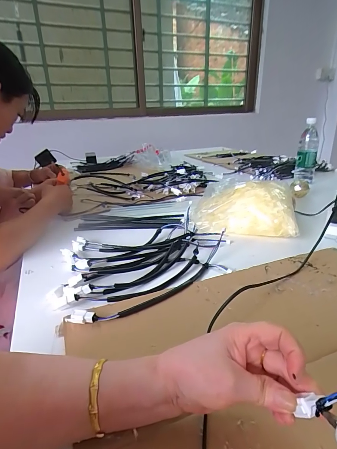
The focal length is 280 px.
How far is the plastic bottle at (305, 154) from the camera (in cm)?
99.1
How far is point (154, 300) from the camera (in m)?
0.432
